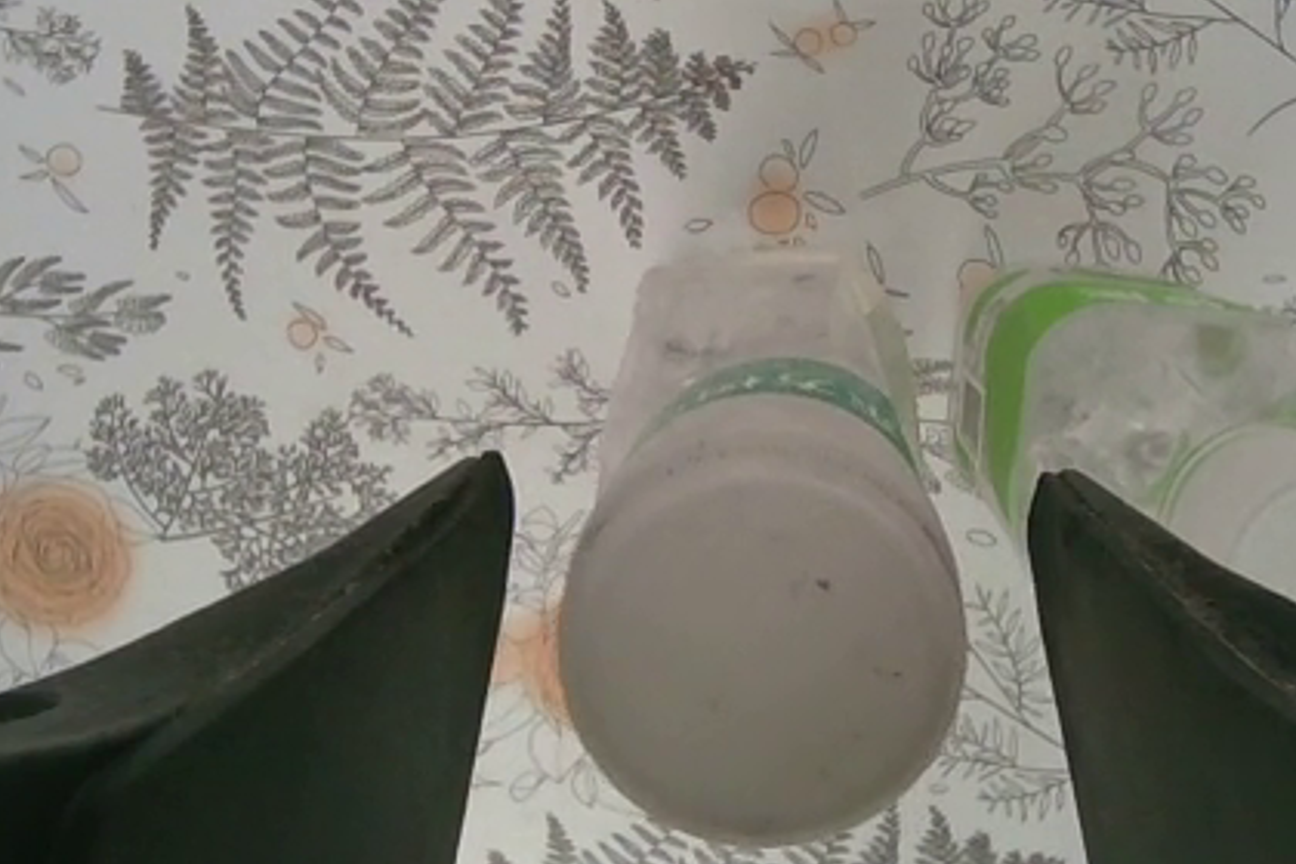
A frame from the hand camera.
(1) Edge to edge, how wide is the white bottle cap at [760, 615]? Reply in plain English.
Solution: Maybe 0.042 m.
